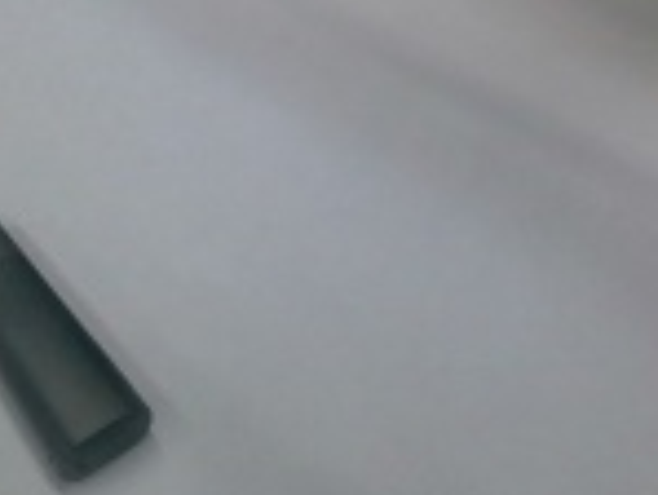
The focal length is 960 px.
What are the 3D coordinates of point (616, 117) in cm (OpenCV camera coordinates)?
(6.4, -3.0, 22.4)

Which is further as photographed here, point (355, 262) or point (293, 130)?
point (293, 130)

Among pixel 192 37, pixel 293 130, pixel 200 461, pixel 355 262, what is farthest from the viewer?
pixel 192 37

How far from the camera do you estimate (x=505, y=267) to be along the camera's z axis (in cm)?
19.6

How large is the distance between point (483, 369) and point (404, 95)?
0.074 metres

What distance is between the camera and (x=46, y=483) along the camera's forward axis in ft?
0.544

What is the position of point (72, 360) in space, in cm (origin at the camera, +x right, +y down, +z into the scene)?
(-4.6, 2.0, 17.2)

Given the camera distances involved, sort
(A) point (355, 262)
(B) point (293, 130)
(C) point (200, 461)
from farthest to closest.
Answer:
(B) point (293, 130) → (A) point (355, 262) → (C) point (200, 461)

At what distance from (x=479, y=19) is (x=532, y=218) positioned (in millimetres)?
66

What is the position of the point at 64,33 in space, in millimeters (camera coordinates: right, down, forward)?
(-69, -56, 241)

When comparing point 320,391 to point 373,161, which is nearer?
point 320,391

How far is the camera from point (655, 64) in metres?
0.235

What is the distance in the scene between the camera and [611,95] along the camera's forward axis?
8.99 inches

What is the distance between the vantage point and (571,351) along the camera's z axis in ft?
0.607

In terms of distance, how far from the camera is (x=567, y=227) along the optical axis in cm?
20.3

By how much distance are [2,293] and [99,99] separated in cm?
6.4

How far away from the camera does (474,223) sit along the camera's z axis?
0.204m

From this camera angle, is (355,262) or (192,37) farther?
(192,37)

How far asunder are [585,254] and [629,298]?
0.48 inches

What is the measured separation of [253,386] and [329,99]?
0.255 feet

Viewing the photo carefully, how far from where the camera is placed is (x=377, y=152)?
216mm

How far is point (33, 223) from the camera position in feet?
0.661
